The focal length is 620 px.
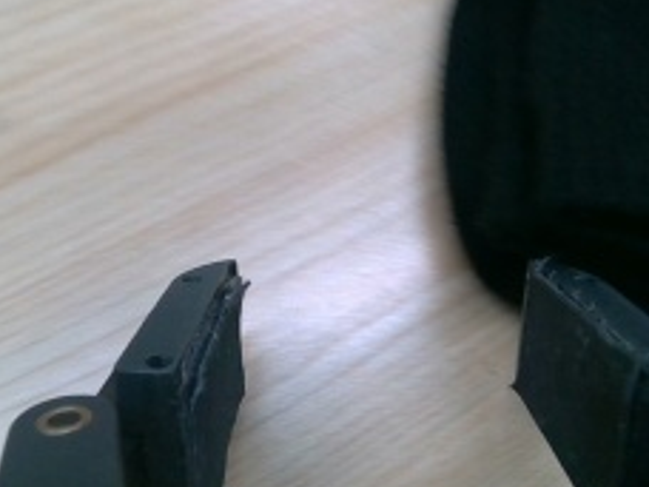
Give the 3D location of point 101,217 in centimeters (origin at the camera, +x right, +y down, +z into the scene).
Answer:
(-4.6, -0.5, 12.8)

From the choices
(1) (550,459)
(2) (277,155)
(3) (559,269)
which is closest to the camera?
(3) (559,269)

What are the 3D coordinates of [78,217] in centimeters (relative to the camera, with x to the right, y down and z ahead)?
(-5.1, -0.5, 12.7)

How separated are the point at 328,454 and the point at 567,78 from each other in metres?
0.088

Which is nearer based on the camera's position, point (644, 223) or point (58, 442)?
point (58, 442)

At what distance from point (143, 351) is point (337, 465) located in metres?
0.052

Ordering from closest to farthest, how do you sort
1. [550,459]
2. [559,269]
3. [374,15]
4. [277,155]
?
1. [559,269]
2. [550,459]
3. [277,155]
4. [374,15]

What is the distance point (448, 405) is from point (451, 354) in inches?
0.40

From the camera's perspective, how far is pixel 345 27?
155mm

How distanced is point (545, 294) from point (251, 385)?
2.20 inches

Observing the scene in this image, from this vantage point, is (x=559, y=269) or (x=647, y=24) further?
(x=647, y=24)

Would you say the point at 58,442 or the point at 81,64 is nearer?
the point at 58,442

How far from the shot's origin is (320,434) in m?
0.112

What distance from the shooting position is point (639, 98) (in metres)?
0.125

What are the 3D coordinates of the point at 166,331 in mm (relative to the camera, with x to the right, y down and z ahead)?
(-19, 11, 75)

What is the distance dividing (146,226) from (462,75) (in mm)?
78

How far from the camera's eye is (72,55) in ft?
0.477

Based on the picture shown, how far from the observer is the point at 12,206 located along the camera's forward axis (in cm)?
12.7

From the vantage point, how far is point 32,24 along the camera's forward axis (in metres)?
0.149

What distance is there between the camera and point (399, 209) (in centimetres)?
13.4

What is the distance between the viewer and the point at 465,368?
11.9cm

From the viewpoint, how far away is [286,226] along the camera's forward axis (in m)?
0.130

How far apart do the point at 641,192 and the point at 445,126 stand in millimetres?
52
